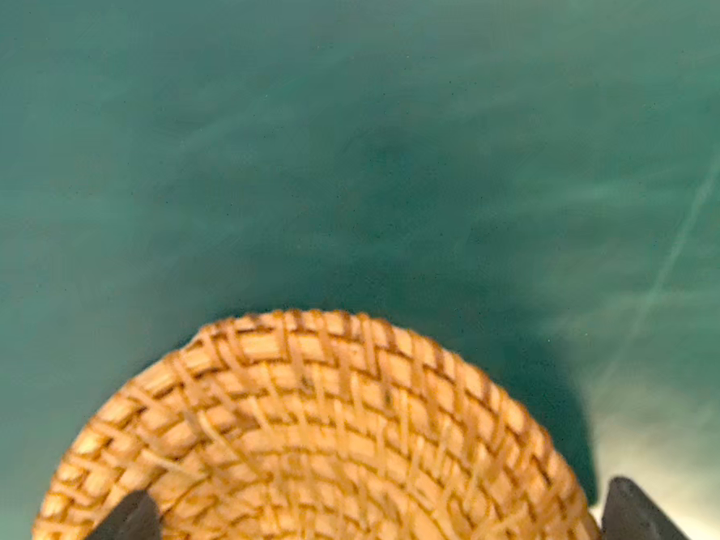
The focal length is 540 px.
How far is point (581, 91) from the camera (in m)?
0.094
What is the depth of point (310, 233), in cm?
9.7
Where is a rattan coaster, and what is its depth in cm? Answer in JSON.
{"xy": [372, 499], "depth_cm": 8.9}
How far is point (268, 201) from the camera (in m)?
0.097
